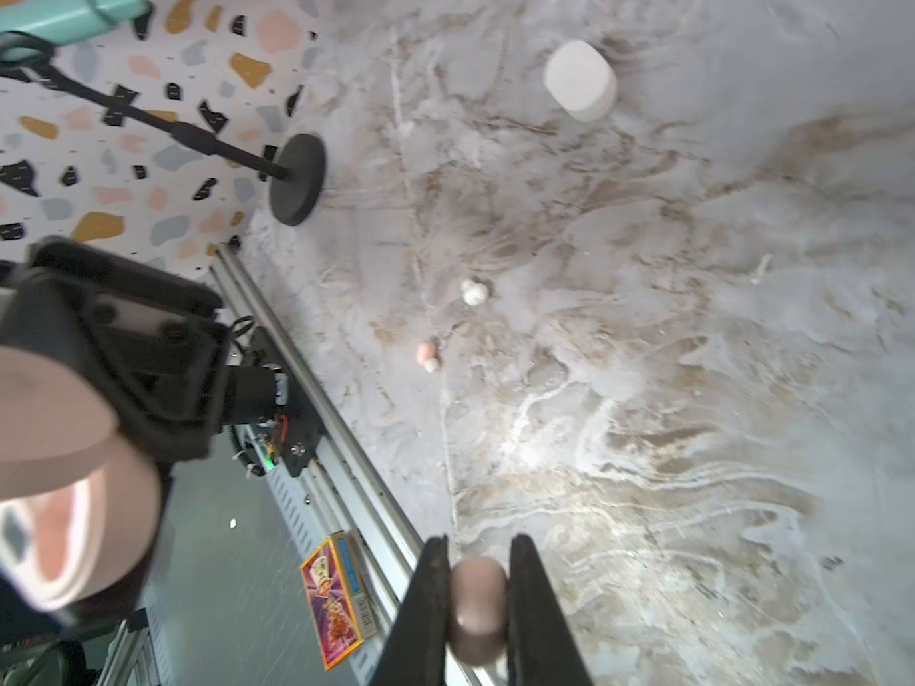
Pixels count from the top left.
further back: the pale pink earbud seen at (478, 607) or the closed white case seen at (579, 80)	closed white case
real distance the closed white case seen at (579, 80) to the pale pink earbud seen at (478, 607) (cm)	32.6
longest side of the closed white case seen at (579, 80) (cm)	6.3
